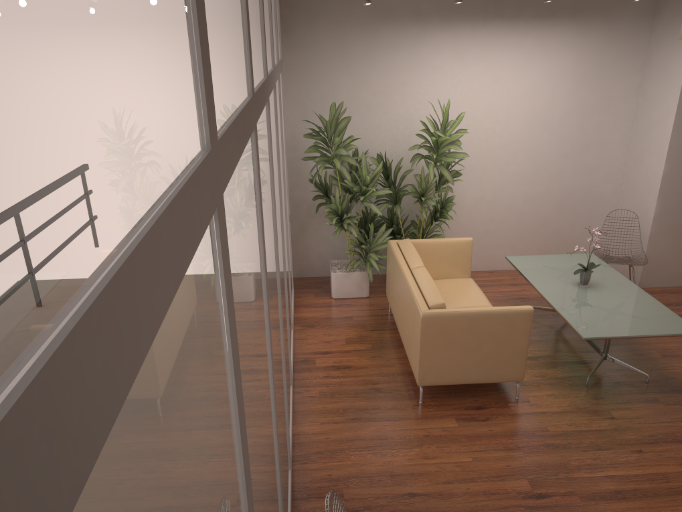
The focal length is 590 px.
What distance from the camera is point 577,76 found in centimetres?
670

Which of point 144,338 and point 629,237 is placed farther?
point 629,237

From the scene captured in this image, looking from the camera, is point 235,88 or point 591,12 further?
point 591,12

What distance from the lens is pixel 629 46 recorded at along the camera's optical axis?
6635 mm

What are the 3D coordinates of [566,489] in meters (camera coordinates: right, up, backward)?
(1.45, -1.50, -3.68)

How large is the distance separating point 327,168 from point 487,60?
2116 millimetres

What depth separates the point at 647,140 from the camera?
21.9 feet

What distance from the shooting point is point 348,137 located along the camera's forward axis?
20.4 feet

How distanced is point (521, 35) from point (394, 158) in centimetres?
182

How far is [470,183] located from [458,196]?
7.9 inches

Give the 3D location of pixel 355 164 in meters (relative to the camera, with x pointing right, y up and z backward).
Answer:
(0.15, 0.90, -6.03)

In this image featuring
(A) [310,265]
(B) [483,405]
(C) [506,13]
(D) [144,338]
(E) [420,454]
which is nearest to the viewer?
(D) [144,338]

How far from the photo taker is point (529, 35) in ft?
21.4

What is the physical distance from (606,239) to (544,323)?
143cm

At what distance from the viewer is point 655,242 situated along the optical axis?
664cm

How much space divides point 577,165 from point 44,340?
24.2ft

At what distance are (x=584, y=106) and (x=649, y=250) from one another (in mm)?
1770

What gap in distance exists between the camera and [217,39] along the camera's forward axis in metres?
1.23

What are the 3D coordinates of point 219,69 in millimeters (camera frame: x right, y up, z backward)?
(-245, 375, -1234)

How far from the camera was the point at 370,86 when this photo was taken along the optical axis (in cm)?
658

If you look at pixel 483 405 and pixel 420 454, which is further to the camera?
pixel 483 405

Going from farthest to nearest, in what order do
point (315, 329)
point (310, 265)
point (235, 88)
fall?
1. point (310, 265)
2. point (315, 329)
3. point (235, 88)

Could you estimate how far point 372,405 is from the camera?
4.62m
